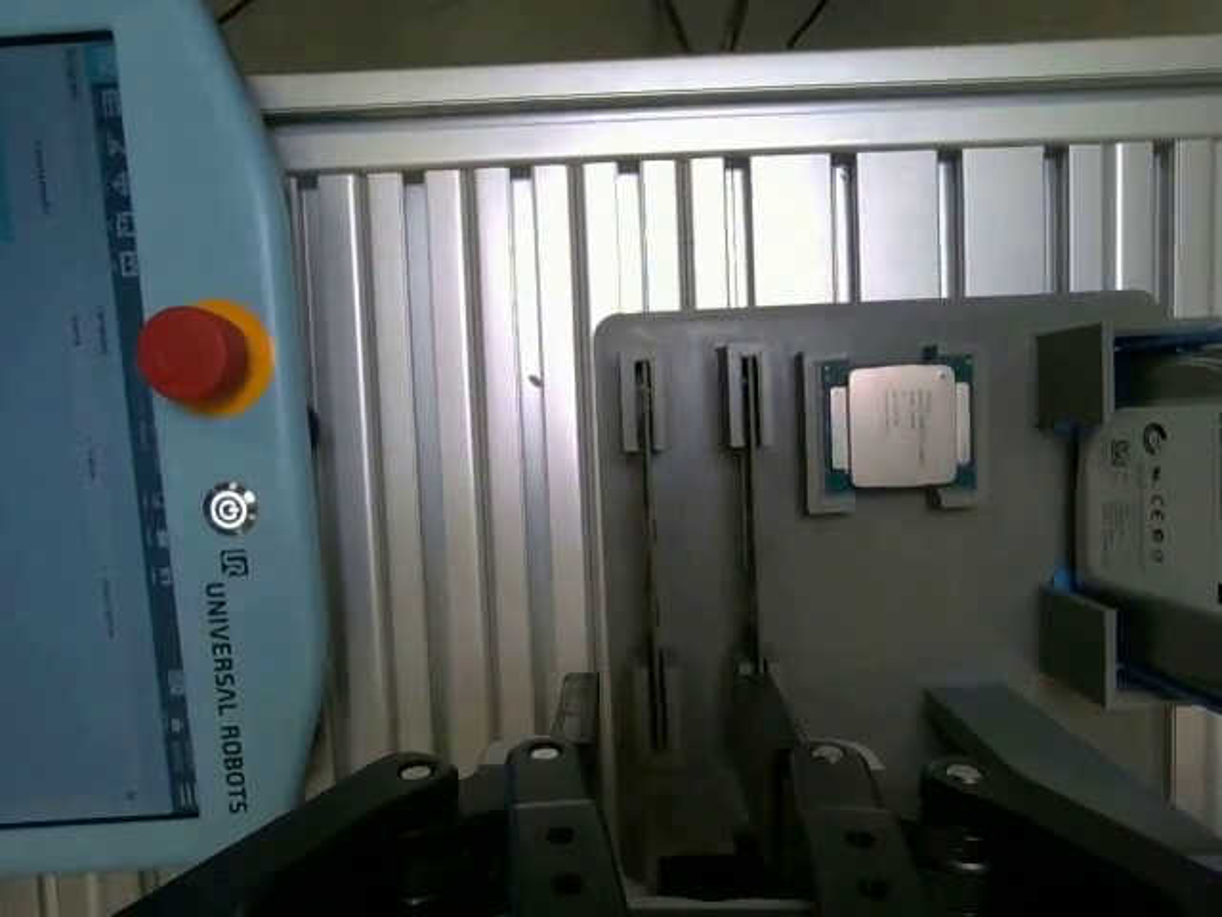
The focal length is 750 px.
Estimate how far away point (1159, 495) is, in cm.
22.9
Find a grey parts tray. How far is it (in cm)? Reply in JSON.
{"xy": [879, 633], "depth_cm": 27.9}
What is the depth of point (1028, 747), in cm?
22.5
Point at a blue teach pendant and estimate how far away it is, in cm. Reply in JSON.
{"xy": [113, 419], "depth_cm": 24.9}
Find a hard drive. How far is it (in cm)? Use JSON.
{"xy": [1154, 497], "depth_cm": 23.1}
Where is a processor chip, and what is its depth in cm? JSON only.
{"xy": [900, 423], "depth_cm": 26.2}
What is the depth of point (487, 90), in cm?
27.7
